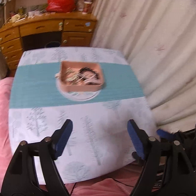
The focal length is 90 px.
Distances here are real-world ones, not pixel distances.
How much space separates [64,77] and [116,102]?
26.7 cm

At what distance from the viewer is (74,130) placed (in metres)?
0.315

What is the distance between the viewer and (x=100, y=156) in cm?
29.5

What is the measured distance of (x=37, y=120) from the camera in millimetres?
287

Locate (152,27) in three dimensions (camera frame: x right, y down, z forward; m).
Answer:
(0.313, -0.406, 0.340)

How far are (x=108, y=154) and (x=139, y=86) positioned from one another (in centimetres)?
42.1

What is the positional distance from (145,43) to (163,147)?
21.93 inches

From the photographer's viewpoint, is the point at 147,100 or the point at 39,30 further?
the point at 39,30

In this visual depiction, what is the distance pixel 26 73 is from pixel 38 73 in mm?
73

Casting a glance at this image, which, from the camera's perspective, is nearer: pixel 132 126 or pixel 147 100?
pixel 132 126

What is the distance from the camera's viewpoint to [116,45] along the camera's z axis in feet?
2.310

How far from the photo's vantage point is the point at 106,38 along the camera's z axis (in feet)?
2.326

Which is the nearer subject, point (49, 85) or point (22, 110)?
point (22, 110)

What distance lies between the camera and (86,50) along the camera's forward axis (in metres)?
0.539

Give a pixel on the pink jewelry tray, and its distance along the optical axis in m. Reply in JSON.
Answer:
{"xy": [82, 75], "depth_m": 0.409}

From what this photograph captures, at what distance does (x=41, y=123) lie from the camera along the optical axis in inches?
11.34

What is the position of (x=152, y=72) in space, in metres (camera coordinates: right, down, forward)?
(0.308, -0.140, 0.442)

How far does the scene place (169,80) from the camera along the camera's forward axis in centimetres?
35.1
